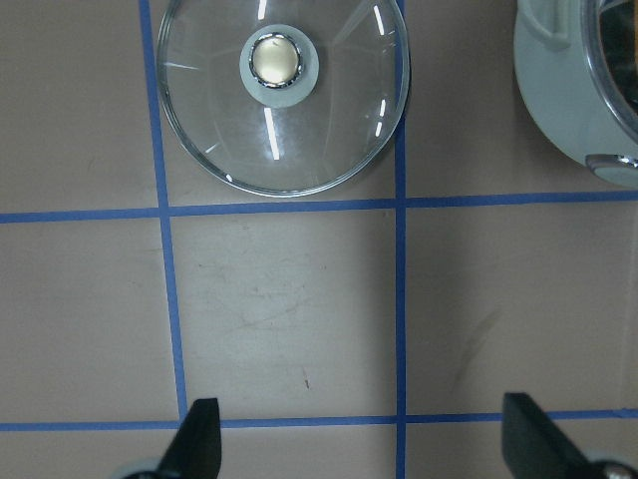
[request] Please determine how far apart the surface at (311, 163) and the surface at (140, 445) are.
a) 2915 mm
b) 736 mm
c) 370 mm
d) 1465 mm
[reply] c) 370 mm
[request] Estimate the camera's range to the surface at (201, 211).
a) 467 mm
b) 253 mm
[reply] a) 467 mm
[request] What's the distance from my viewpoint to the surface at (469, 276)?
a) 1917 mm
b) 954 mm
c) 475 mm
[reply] c) 475 mm
